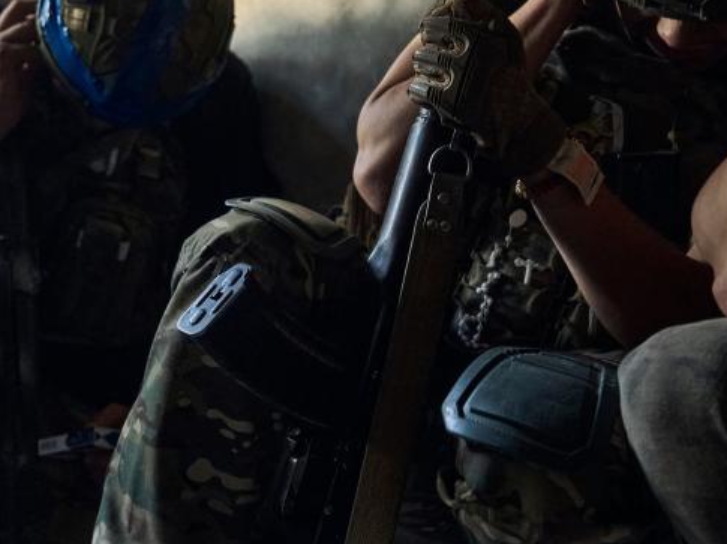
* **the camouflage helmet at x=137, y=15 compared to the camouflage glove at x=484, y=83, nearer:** camouflage glove
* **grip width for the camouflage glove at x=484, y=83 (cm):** 9
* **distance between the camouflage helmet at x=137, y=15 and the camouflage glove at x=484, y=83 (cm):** 83
